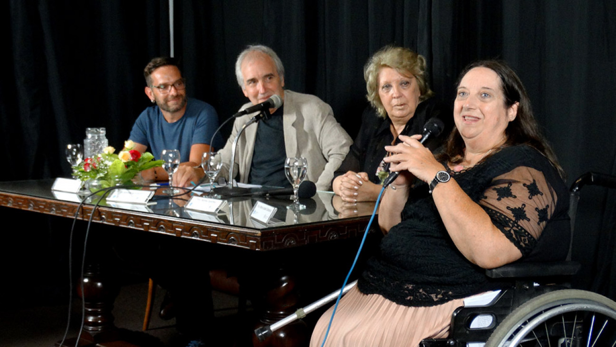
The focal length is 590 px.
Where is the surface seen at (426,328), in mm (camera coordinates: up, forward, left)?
(-378, 1451, -289)

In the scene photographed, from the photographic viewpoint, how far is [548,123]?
2416 mm

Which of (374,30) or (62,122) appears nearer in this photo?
(374,30)

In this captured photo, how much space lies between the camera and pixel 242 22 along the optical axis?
395 cm

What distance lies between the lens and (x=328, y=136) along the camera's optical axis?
9.75ft

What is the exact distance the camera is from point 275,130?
313 centimetres

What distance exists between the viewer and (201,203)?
191cm

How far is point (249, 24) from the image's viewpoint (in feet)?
12.8

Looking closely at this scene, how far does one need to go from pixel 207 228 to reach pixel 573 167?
1510 millimetres

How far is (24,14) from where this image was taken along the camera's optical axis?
3480mm

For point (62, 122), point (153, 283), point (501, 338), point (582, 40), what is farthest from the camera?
point (62, 122)

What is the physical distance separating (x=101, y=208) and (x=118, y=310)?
1.51 metres

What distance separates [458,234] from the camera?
1453 mm

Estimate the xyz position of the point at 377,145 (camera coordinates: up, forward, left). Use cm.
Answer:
(13, 265, -31)

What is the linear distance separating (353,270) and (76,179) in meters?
1.25

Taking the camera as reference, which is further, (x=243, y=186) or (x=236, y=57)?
(x=236, y=57)

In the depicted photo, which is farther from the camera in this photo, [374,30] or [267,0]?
[267,0]

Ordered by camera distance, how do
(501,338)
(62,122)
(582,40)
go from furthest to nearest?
(62,122)
(582,40)
(501,338)

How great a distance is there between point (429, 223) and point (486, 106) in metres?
0.37

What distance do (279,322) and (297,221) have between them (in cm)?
28

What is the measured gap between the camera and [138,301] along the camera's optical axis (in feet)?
11.7

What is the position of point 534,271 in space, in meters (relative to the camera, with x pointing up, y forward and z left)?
(-0.23, 1.42, -0.54)

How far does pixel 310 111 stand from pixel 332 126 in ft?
0.47
